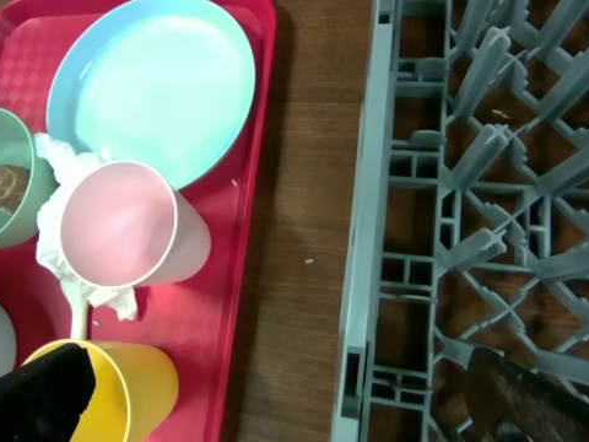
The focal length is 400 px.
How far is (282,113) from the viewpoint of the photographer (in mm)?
317

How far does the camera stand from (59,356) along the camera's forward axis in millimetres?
81

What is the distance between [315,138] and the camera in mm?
308

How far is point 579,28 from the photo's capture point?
0.936 ft

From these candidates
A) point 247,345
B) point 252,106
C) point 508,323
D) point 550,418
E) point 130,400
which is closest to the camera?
point 550,418

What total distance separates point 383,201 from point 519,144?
93mm

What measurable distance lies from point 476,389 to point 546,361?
0.583 feet

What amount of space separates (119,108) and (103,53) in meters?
0.058

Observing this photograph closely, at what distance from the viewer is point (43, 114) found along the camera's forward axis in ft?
1.166

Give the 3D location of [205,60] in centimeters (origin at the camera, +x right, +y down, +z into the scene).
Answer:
(-7.6, -13.6, 33.3)

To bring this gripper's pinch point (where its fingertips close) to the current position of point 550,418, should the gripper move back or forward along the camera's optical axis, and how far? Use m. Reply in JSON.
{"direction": "back", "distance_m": 0.026}

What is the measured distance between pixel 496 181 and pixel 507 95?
64mm

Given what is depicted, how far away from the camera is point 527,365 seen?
24.7 cm

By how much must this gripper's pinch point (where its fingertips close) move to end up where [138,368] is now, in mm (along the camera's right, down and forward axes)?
(-87, 53, 135)

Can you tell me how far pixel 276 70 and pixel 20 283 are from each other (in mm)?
278

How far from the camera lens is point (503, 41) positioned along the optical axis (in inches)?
7.92

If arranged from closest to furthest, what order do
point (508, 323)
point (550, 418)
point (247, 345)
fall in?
point (550, 418) → point (508, 323) → point (247, 345)

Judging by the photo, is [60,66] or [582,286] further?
[60,66]

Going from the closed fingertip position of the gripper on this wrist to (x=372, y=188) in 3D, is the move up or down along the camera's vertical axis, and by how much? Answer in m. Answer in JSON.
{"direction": "up", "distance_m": 0.050}

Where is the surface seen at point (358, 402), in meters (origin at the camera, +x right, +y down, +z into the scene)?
(0.028, 0.079, 0.174)

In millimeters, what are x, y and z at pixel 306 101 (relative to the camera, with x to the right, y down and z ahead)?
(9, -95, 316)

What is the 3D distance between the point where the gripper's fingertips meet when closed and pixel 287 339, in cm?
19.0

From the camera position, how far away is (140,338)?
0.293 metres

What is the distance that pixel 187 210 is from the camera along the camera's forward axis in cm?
24.5

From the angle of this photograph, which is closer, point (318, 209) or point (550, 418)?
point (550, 418)

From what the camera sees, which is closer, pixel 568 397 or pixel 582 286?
pixel 568 397

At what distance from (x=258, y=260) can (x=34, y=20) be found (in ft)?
1.114
